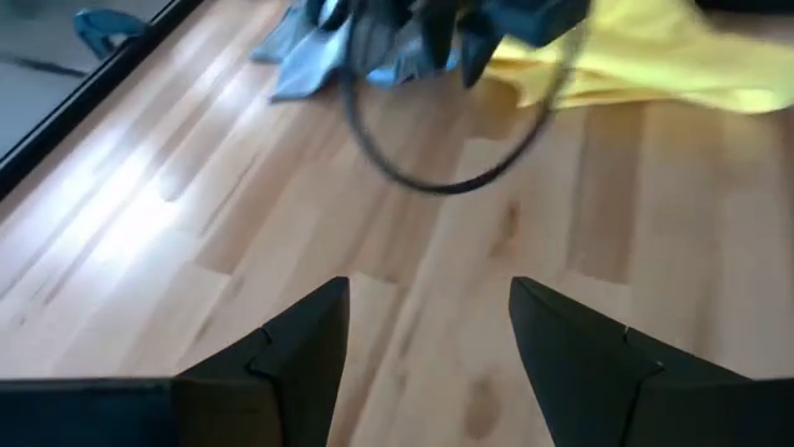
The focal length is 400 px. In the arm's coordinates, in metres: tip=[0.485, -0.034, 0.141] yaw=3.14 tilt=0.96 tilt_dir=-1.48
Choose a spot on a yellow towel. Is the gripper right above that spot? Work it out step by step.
Yellow towel: pixel (658, 56)
Where the gripper would land: (454, 407)
Offset right in the picture ~ 0.176 m
Offset up in the picture ~ 0.234 m
Picture right, in the arm's axes = (cos(yaw), sin(yaw)) = (cos(3.14), sin(3.14)) = (-1.000, 0.002)
Picture up, in the arm's axes = (-sin(yaw), cos(yaw)) = (-0.002, -1.000)
Move = offset right * picture right + offset up * picture up = 0.176 * (-1.000, 0.002) + 0.234 * (-0.002, -1.000) = (-0.176, -0.234) m
Goal = tip + move = (0.485, -0.034) + (-0.176, -0.234) = (0.309, -0.268) m
Length of the move = sqrt((-0.176)**2 + (-0.234)**2) = 0.293 m
Lined up (within 0.02 m)? 0.293 >= 0.02, so no
